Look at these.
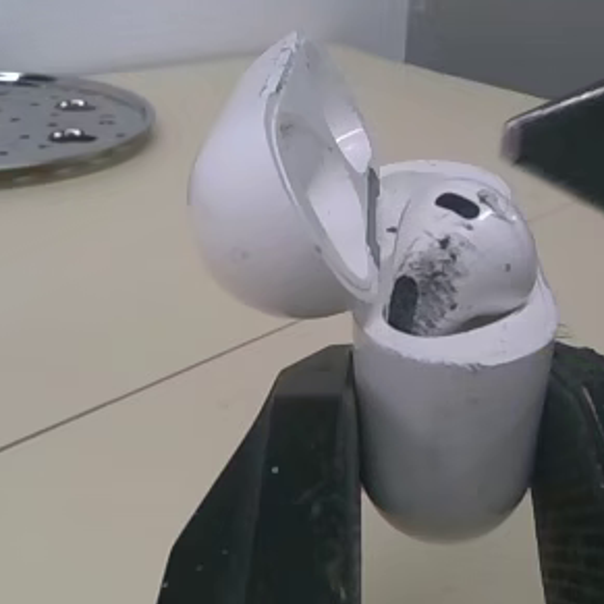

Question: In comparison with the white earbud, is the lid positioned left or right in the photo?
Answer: Left.

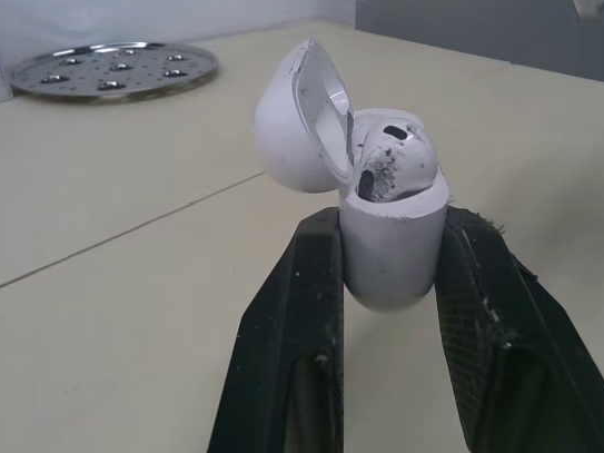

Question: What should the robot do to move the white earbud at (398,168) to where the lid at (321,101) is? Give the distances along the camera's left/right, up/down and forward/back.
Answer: Left by 1.4 centimetres; up by 1.3 centimetres; forward by 0.8 centimetres.

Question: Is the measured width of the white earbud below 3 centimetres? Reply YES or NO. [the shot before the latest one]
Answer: YES.

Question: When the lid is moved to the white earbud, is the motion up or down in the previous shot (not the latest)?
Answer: Down.

